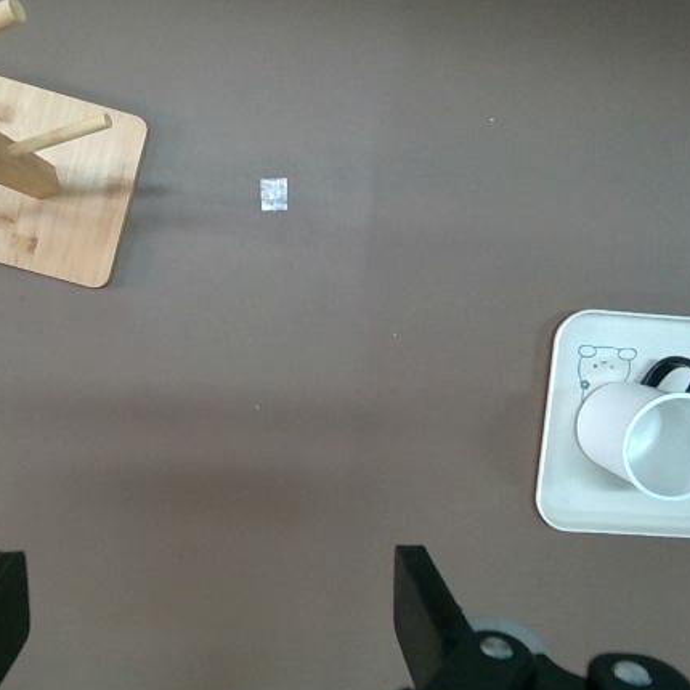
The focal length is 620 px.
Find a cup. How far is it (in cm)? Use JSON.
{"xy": [660, 440], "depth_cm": 61.2}
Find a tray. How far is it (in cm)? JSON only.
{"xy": [604, 345], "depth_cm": 60.2}
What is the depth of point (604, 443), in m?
0.559
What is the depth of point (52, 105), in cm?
55.7
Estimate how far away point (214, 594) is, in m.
0.606
